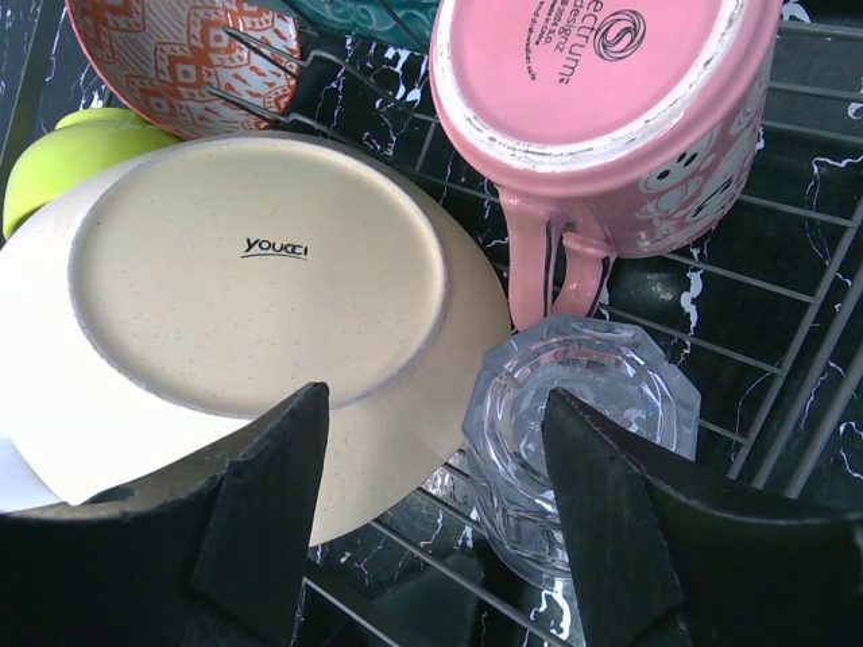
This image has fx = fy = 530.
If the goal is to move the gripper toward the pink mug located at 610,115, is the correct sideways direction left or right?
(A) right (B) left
A
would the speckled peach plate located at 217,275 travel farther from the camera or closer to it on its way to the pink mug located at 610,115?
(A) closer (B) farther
A
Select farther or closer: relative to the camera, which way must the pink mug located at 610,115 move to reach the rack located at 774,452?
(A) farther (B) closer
A
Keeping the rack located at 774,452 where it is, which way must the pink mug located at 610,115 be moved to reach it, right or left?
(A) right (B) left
A
